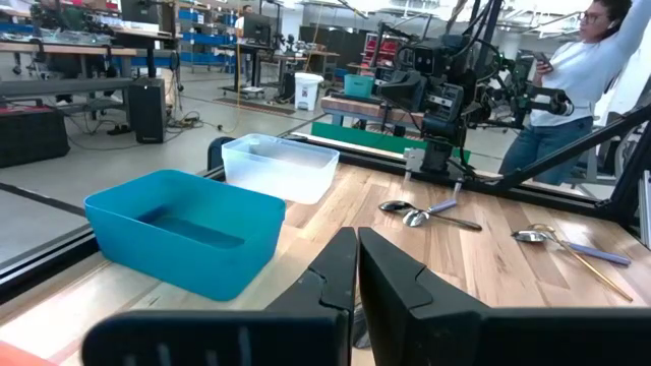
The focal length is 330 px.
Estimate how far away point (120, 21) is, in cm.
335.9
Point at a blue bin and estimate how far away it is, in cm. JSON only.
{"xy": [186, 228], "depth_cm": 43.8}
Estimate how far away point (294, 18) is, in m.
4.61
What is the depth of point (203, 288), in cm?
32.2
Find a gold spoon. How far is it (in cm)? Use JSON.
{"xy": [543, 228], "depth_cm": 58.1}
